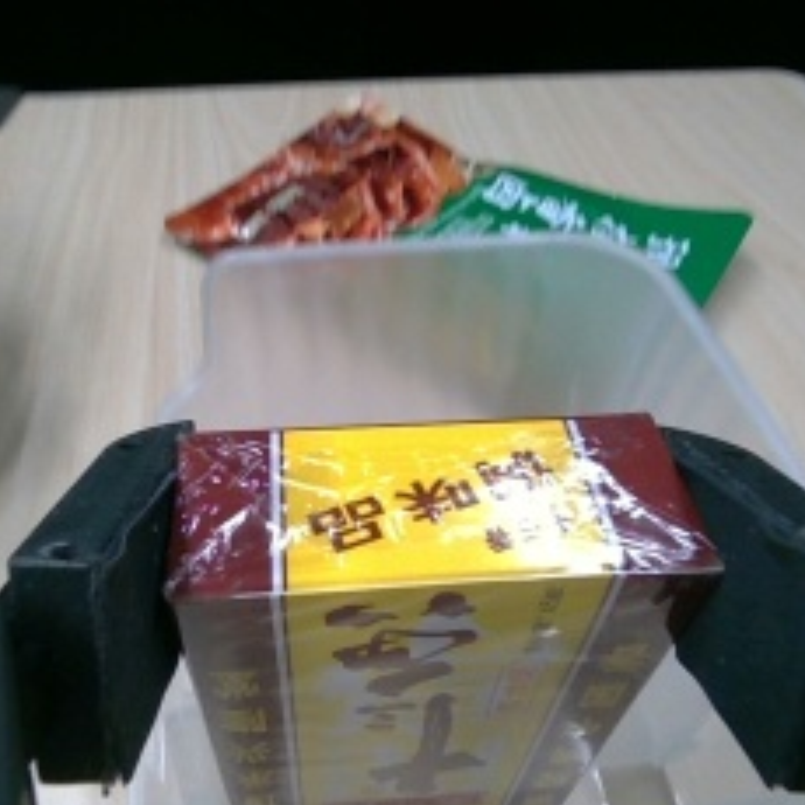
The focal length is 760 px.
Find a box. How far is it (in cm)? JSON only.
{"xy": [442, 579], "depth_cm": 7.3}
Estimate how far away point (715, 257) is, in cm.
33.6
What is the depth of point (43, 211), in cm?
38.1
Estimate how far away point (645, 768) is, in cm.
20.3
